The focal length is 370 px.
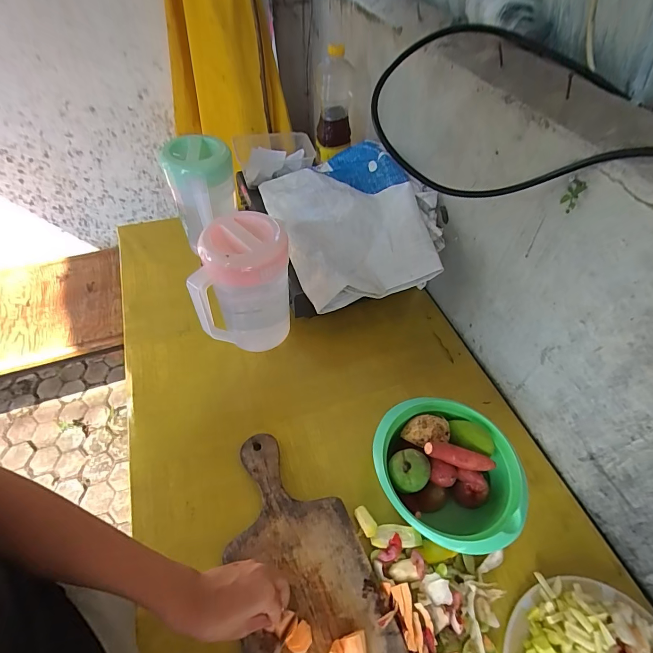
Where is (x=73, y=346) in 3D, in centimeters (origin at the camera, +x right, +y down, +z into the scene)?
(-68.2, 5.4, 100.5)

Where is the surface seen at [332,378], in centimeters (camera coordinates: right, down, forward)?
(1.1, 9.2, 66.6)

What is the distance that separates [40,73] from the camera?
2.978ft

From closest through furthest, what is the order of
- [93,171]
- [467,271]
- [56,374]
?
1. [467,271]
2. [93,171]
3. [56,374]

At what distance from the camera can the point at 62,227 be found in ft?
3.969

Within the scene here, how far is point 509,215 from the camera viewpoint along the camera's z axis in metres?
0.523

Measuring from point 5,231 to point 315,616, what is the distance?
1.384m

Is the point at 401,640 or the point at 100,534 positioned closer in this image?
the point at 100,534

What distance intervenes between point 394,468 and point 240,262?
1.110ft

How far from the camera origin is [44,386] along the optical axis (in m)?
1.511

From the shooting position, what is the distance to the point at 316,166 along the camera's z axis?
79.1cm

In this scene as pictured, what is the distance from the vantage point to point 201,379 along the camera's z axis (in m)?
0.641

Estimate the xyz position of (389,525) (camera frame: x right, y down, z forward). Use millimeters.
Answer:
(84, 265, 495)

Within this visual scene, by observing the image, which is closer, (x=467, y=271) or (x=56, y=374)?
(x=467, y=271)

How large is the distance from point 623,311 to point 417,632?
427 mm

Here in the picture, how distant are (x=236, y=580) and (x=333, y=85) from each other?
78.4 cm

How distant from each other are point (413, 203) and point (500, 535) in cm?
52.0

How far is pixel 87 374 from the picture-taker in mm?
1540

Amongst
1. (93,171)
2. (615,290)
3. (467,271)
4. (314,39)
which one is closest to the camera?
(615,290)

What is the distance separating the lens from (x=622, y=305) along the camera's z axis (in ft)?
1.346

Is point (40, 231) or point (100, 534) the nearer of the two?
point (100, 534)

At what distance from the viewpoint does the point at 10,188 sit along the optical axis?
106.7 centimetres

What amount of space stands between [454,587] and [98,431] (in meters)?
1.385
